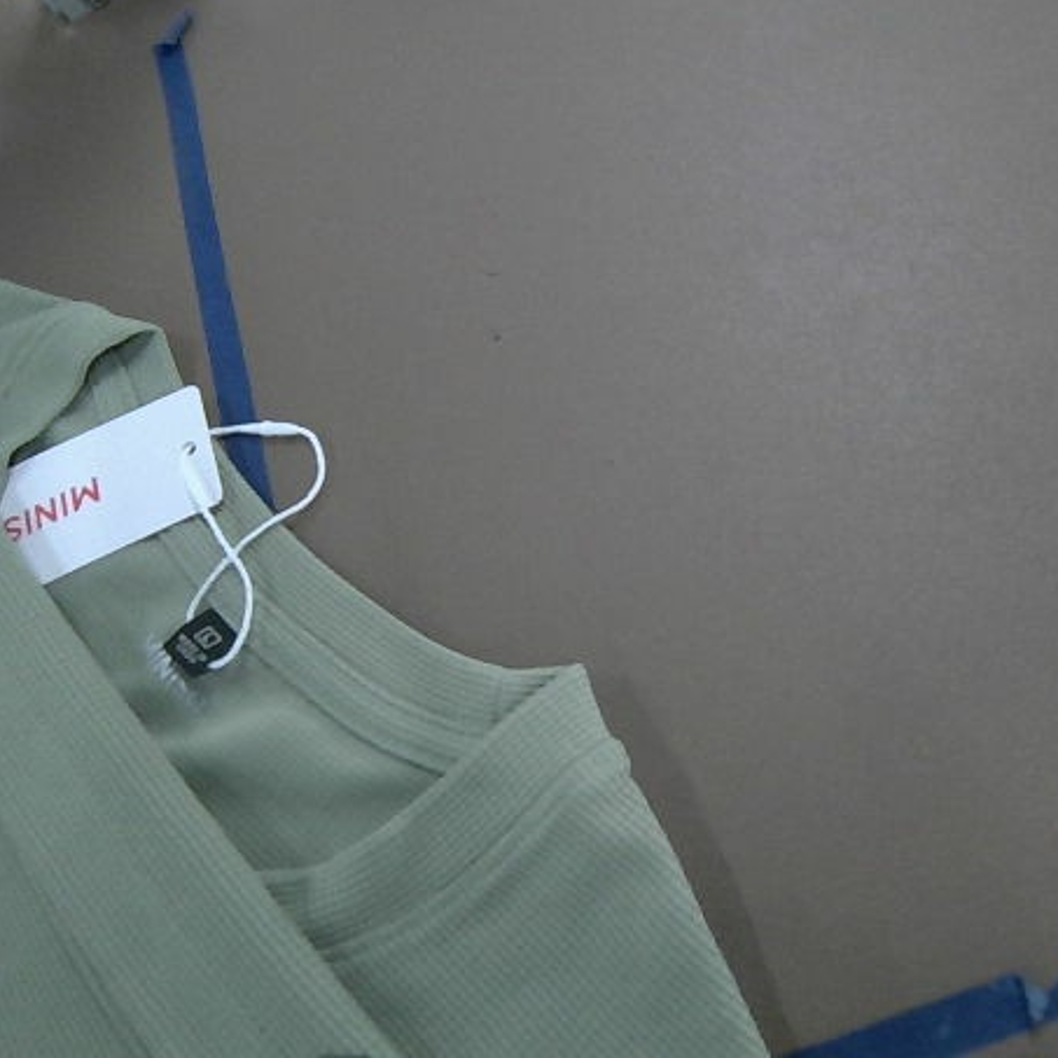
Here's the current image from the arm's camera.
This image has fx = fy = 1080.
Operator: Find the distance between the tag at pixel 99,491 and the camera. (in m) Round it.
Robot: Approximately 0.29m.
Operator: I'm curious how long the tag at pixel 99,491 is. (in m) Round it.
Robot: Around 0.06m long.
